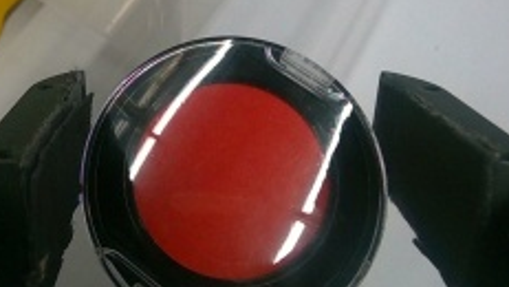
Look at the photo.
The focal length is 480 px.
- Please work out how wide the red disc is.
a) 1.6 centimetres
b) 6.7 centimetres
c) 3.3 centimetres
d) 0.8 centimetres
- c
